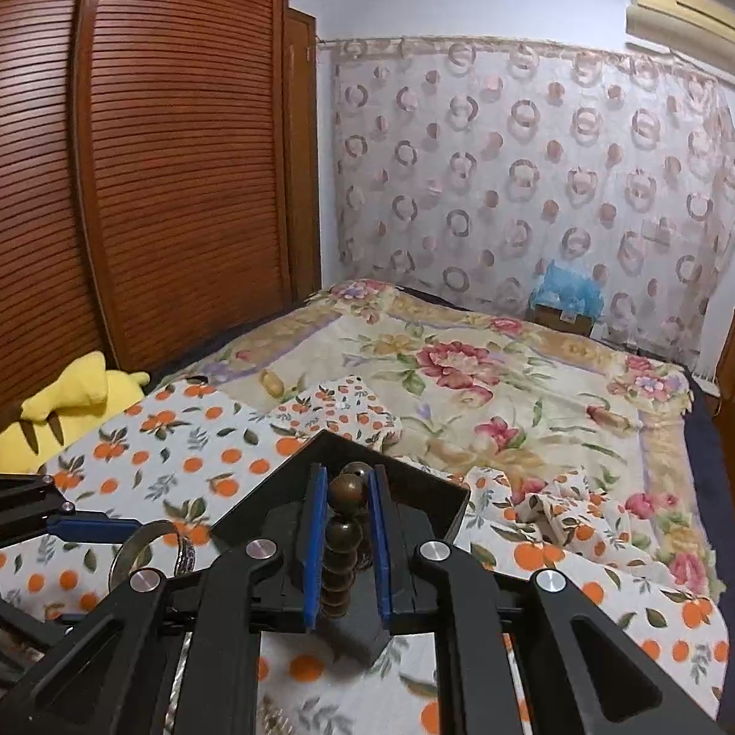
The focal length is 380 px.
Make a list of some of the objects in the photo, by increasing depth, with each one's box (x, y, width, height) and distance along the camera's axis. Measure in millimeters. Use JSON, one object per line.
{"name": "black box", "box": [211, 430, 259, 238], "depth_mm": 268}
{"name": "floral blanket", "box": [180, 280, 543, 320], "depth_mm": 877}
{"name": "cardboard box", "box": [530, 304, 65, 33], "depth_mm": 1557}
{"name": "blue plastic bag", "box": [529, 262, 75, 58], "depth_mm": 1626}

